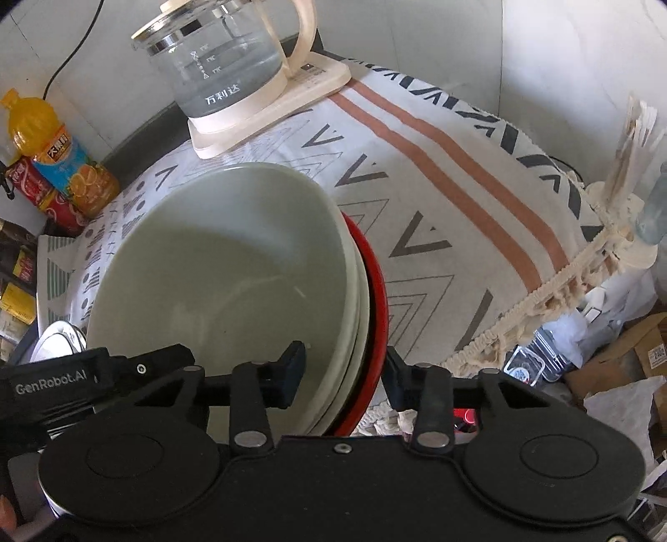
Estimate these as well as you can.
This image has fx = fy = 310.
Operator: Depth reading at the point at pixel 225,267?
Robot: 0.171 m
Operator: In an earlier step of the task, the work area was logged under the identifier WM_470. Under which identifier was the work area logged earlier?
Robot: WM_470
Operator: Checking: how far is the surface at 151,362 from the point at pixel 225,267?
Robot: 0.075 m
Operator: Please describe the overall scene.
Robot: A black gripper extends into the foreground, in front of a stack of large bowls on a cloth with geometric patterns and stripes. A glass kettle on a light-coloured base stands behind the stack, with bottles and cans to the left. Cotton swabs, a cardboard box and plastic packaging are visible on the right.
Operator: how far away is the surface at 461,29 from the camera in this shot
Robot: 0.540 m
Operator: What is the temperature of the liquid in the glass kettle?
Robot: The temperature of the liquid cannot be determined from the photo.
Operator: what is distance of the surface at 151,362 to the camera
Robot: 0.109 m
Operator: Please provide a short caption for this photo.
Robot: Robot gripper before a cluttered tabletop
